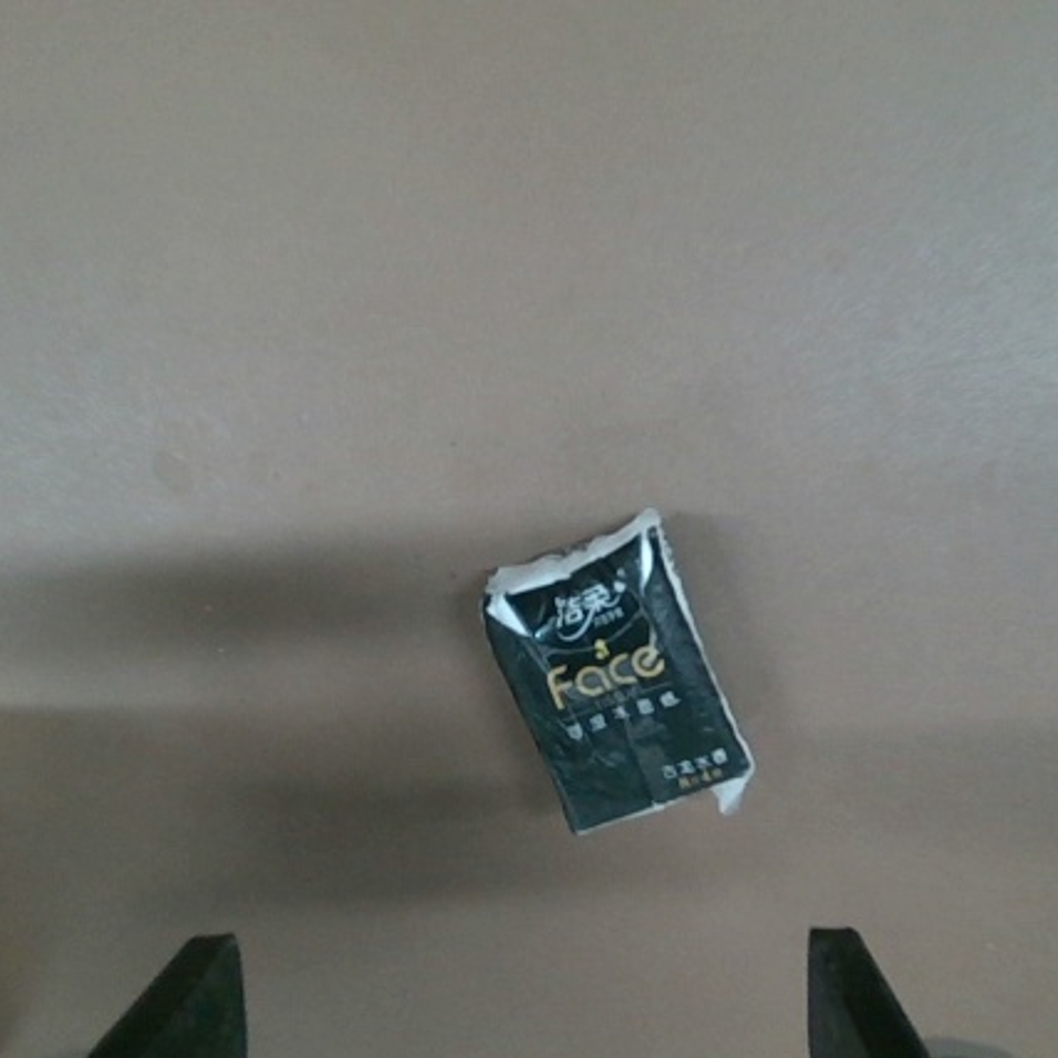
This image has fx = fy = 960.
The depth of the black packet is twenty-five centimetres.
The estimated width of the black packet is five centimetres.
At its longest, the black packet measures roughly seven centimetres.
